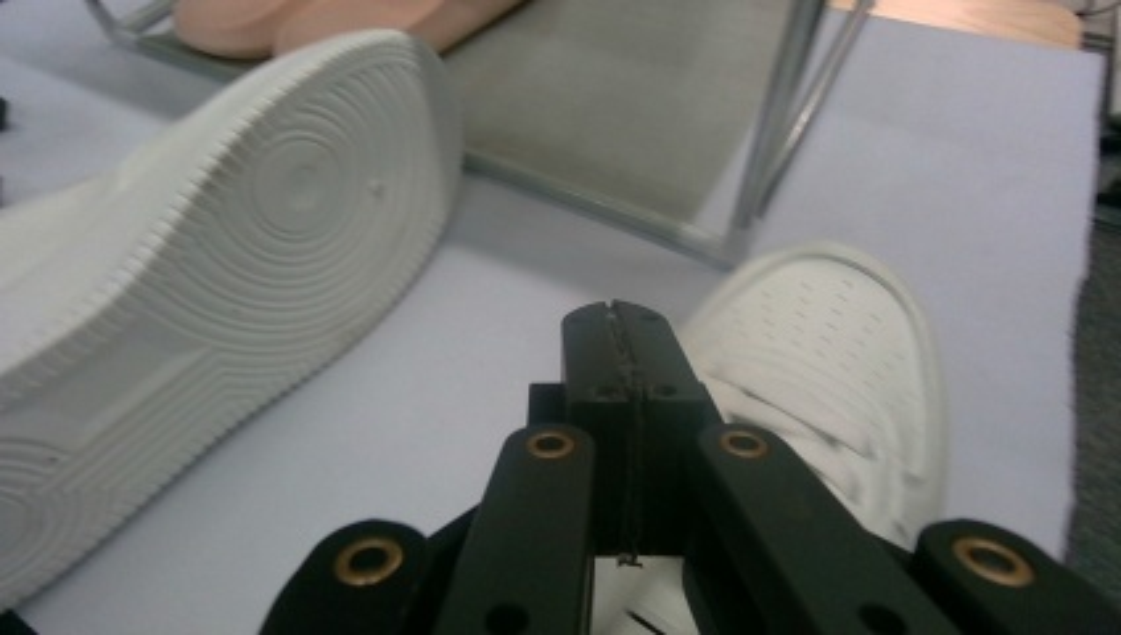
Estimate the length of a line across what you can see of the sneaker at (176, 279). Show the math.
Actual size ≈ 10.4 cm
Edge pixels: (97, 177), (271, 400)
Size in pixels = √((271 - 97)² + (400 - 177)²) = 283 px
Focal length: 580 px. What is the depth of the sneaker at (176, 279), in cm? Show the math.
Distance from the camera = focal length × actual size / size in pixels = 580 × 10.4 / 283 = 21.3 cm
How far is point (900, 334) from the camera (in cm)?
18.5
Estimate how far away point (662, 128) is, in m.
0.327
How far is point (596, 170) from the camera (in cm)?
31.2
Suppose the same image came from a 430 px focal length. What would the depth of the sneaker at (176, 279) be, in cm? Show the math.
Distance from the camera = focal length × actual size / size in pixels = 430 × 10.4 / 283 = 15.8 cm
